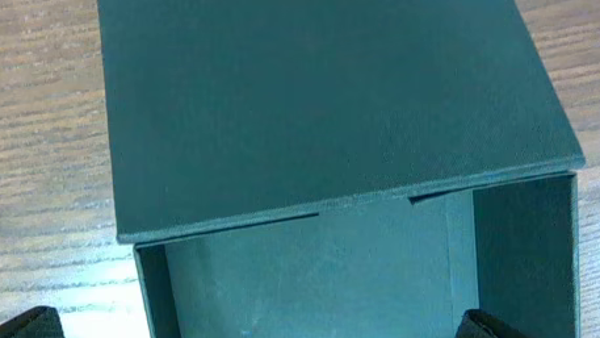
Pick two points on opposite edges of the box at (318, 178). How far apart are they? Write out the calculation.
True span ≈ 19.7 cm
Opposite edges: (114, 178), (574, 178)
Apparent span = 574 - 114 = 460 px
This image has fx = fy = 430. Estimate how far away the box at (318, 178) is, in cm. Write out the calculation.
Depth = focal length × true span / apparent span = 430 × 19.7 / 460 = 18.4 cm
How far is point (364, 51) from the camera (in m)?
0.193
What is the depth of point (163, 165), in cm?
17.4
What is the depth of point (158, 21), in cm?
19.7
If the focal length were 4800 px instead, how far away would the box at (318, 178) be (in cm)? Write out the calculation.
Depth = focal length × true span / apparent span = 4800 × 19.7 / 460 = 205.6 cm
